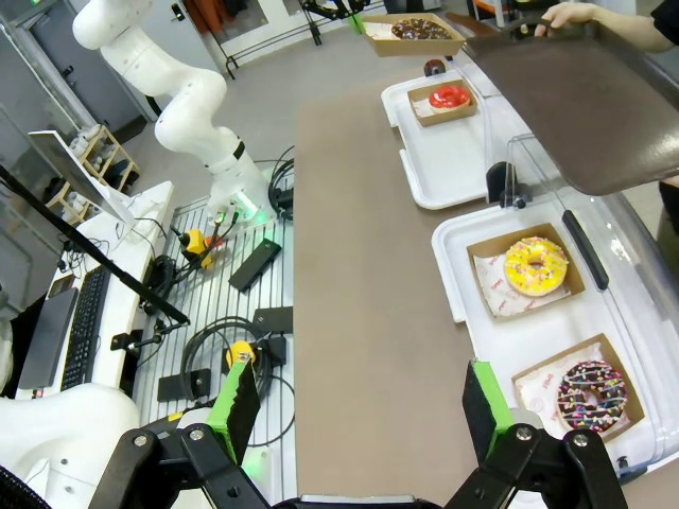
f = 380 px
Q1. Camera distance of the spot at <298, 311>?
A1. ~0.641 meters

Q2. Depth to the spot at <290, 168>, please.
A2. ~1.096 meters

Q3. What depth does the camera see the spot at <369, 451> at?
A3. ~0.469 meters

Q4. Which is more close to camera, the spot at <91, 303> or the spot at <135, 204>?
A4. the spot at <91, 303>

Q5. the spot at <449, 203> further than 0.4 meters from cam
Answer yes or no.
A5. yes

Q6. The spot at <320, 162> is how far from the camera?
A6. ~0.857 meters

